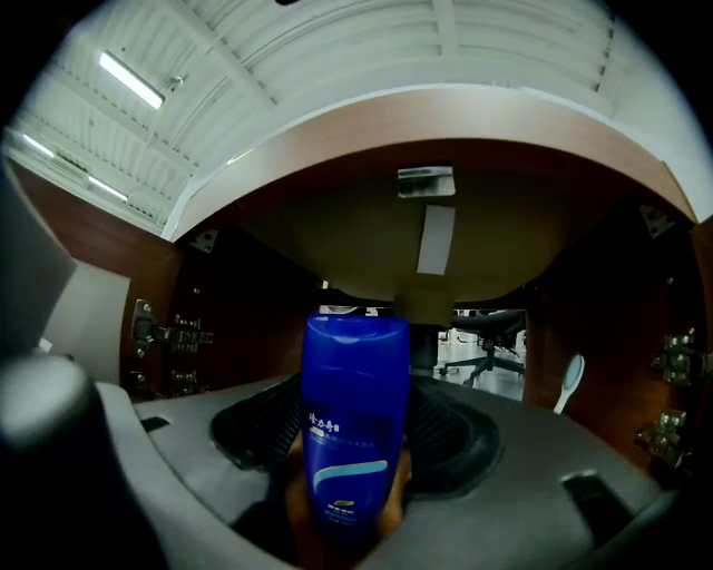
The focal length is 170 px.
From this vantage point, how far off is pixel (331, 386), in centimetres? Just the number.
6.5
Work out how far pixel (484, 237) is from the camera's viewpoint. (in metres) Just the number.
0.119
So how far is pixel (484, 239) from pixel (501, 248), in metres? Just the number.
0.021
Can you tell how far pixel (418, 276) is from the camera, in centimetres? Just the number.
16.6
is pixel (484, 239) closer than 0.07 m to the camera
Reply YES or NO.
NO
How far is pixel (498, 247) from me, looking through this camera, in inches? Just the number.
4.7
